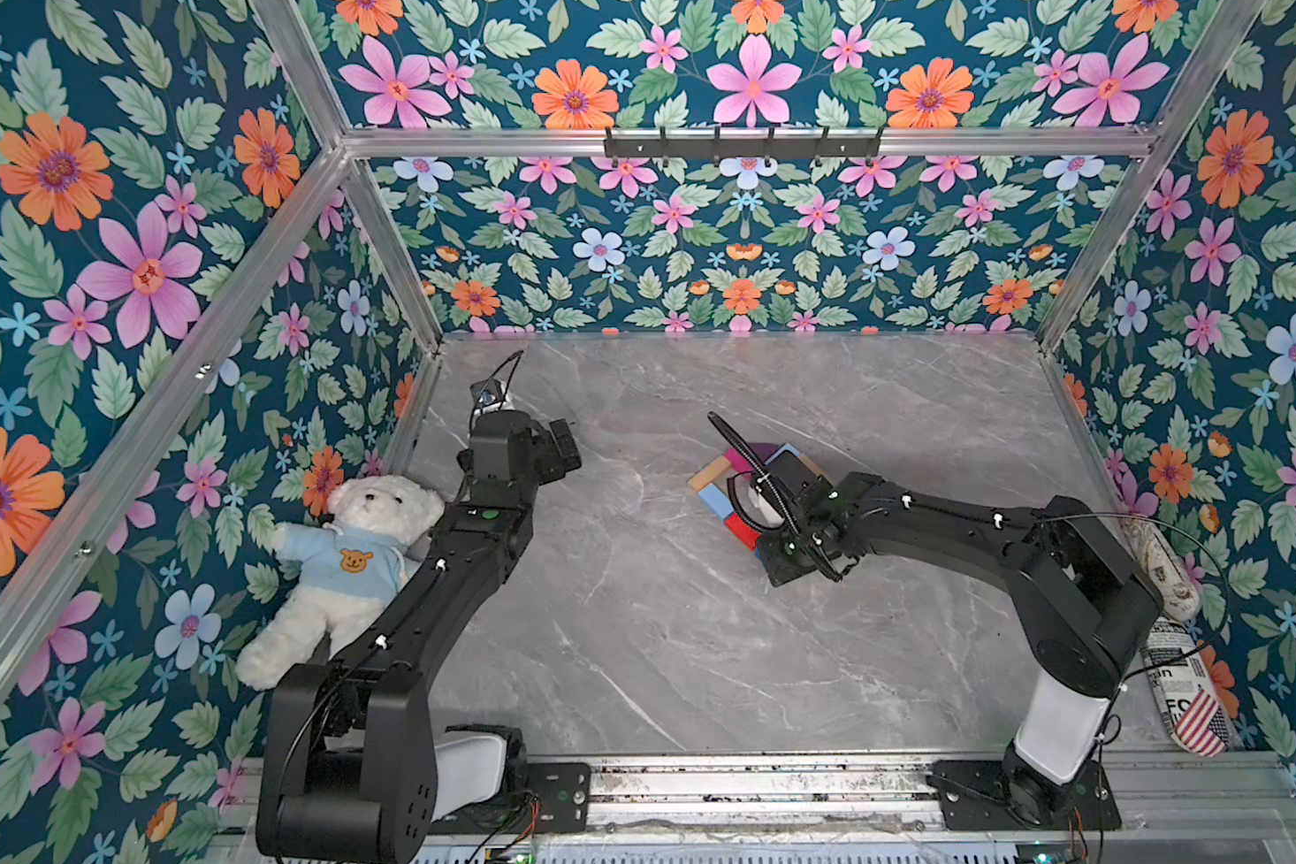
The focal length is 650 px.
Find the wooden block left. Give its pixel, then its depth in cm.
(697, 484), 100.7 cm
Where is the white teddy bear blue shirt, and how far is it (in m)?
(346, 563), 0.849 m
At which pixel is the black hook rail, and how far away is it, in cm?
(628, 141), 93.9 cm
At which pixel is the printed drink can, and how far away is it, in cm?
(1191, 694), 79.6 cm
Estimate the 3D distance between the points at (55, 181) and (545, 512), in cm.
65.3
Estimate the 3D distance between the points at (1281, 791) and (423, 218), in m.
1.414
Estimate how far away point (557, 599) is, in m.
0.917
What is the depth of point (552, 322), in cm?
124.4
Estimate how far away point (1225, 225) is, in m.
0.848
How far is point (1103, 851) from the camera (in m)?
0.703
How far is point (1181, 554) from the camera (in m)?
0.935
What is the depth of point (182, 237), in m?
0.702
